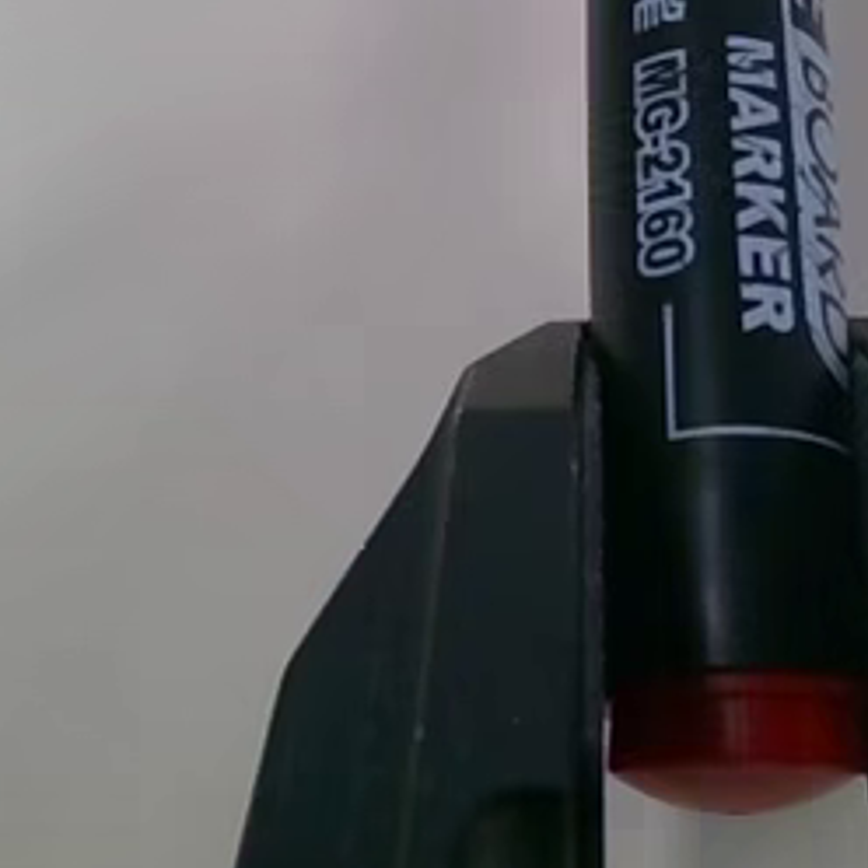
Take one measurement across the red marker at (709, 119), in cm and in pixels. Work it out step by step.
Actual span ≈ 1.6 cm
Endpoints: (588, 124), (826, 115)
Span in the image = √((826 − 588)² + (124 − 115)²) = 238 px
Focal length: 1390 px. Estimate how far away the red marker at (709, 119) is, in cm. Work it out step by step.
Distance = focal length × actual span ÷ span in the image = 1390 × 1.6 ÷ 238 = 9.3 cm
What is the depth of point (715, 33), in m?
0.095
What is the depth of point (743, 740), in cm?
7.8
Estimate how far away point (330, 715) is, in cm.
6.1
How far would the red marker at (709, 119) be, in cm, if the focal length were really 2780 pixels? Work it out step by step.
Distance = focal length × actual span ÷ span in the image = 2780 × 1.6 ÷ 238 = 18.7 cm
